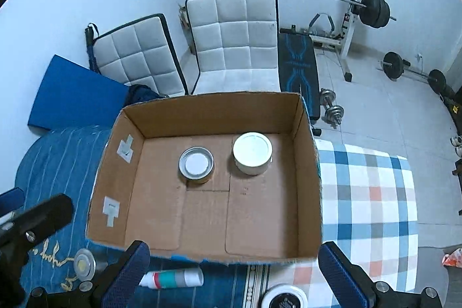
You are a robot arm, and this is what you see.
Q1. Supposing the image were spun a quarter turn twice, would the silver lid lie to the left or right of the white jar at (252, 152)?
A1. Right.

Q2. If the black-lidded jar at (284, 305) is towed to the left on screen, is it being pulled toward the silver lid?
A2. Yes.

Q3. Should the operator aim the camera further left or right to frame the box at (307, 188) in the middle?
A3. Right.

